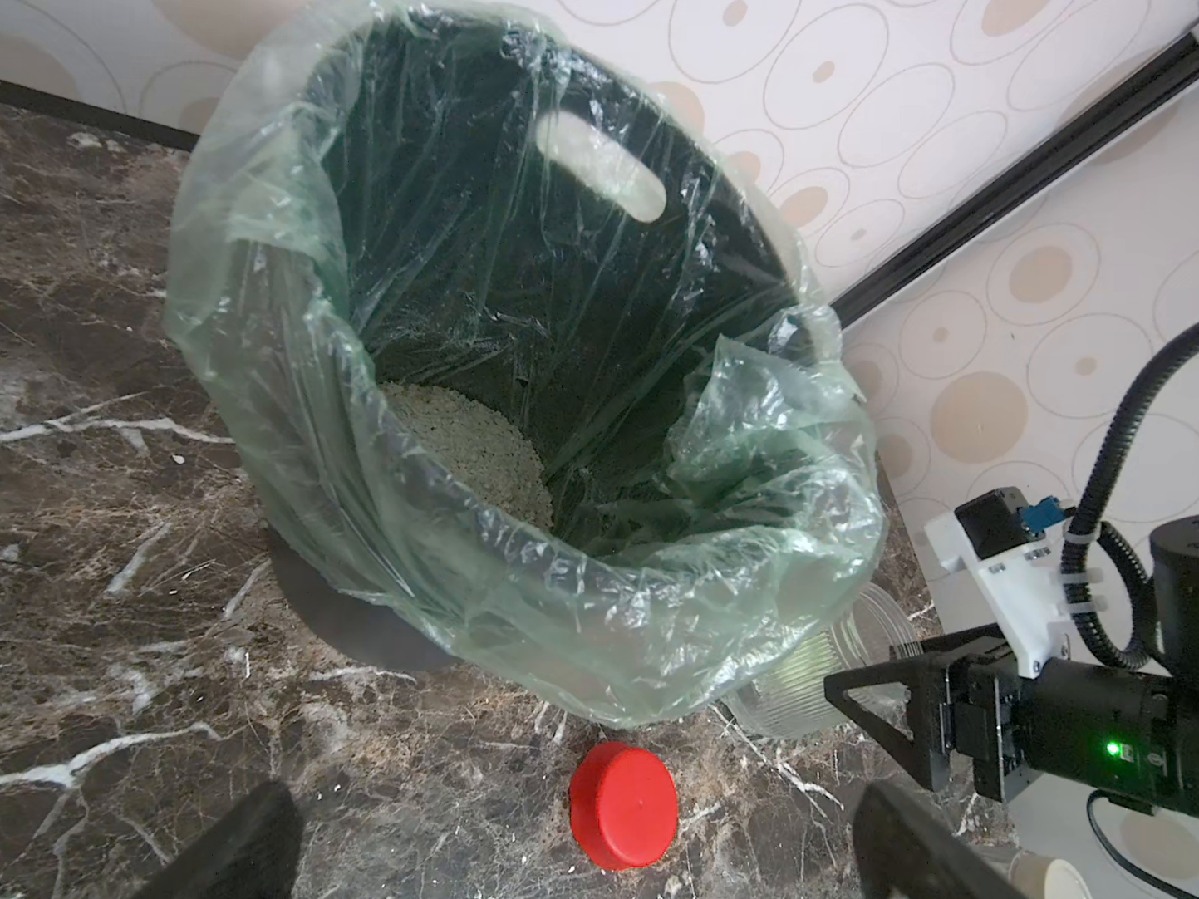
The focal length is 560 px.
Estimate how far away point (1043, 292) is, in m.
0.639
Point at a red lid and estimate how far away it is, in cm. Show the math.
Location: (623, 808)
Edge pixels: (569, 807), (678, 804)
Apparent span = √((678 − 569)² + (807 − 804)²) = 109 px
Physical span ≈ 7.3 cm
Depth = focal length × physical span ÷ apparent span = 560 × 7.3 ÷ 109 = 37.5 cm
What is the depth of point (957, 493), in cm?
71.3
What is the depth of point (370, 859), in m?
0.304
